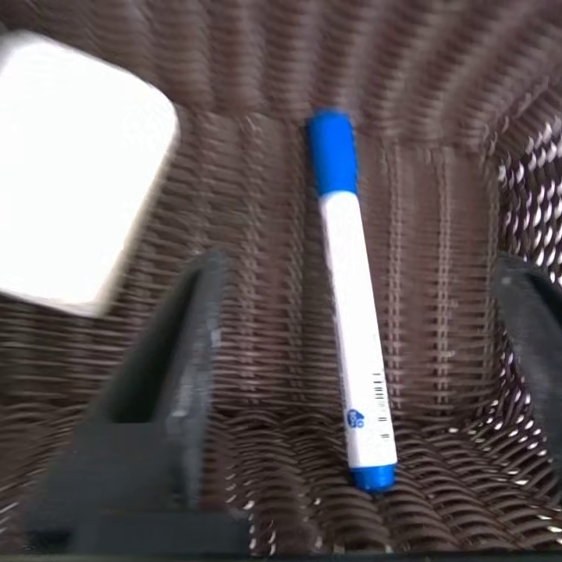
Tell me if the marker at column 352, row 312 would slide into a 3.6 cm opening without touching the sides.
Answer: Yep.
Can u tell how long the marker at column 352, row 312 is
Answer in cm. A rough figure will do. Just the number.
Answer: 16
